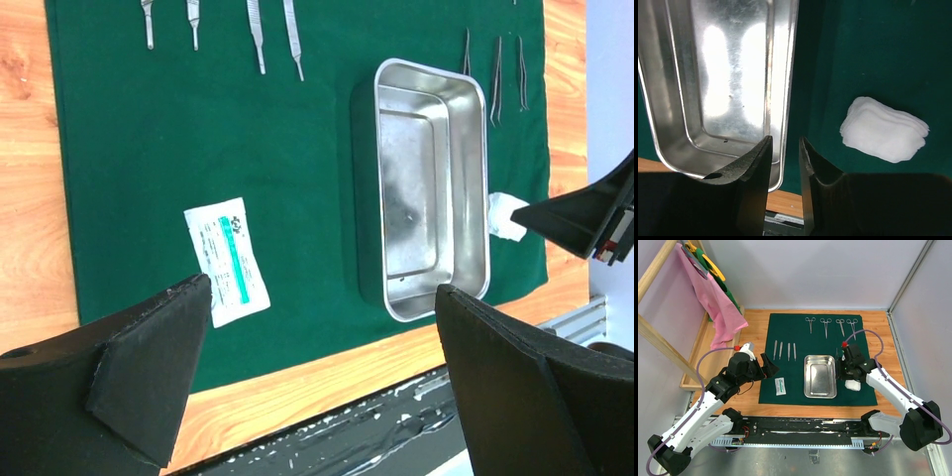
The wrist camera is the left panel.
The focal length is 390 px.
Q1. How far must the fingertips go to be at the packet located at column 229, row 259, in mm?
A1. 172mm

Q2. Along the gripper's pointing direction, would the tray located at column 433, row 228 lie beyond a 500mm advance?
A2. No

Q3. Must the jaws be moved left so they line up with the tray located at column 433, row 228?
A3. No

